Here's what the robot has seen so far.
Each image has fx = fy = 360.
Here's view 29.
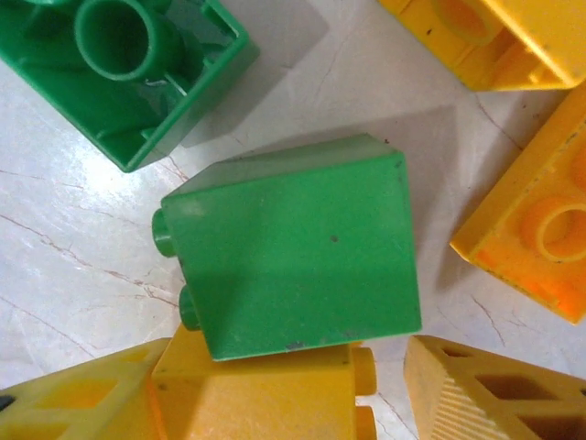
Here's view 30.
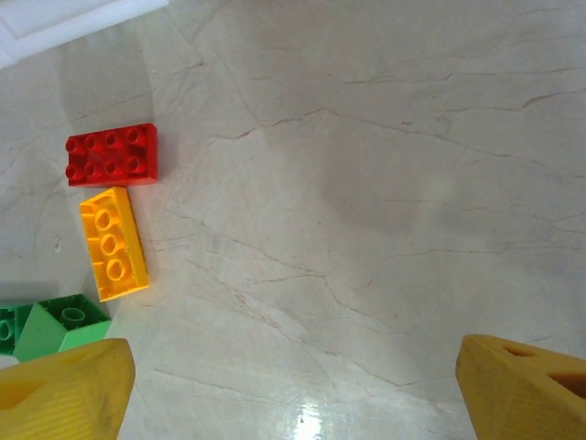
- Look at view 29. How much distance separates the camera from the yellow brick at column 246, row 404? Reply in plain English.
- Somewhere near 6.4 centimetres.
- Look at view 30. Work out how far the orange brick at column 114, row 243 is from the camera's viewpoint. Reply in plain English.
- Roughly 22.4 centimetres.
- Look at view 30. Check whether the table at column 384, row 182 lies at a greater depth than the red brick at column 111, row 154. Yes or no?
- no
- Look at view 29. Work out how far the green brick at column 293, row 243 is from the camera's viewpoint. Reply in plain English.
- Estimated at 5.7 centimetres.
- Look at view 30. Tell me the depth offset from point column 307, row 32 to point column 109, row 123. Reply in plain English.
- Roughly 4.6 centimetres farther from the camera.
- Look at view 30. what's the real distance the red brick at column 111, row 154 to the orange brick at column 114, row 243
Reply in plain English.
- It comes to 5.5 centimetres.
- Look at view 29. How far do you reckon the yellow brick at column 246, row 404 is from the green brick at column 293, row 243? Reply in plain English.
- Best guess: 3.1 centimetres.
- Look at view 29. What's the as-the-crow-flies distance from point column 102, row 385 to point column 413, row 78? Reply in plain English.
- I'd say 9.0 centimetres.
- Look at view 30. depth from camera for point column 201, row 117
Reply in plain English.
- Estimated at 21.2 centimetres.
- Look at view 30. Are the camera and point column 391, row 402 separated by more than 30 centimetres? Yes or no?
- no
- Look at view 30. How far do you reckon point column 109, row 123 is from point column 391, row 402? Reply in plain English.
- It comes to 23.6 centimetres.
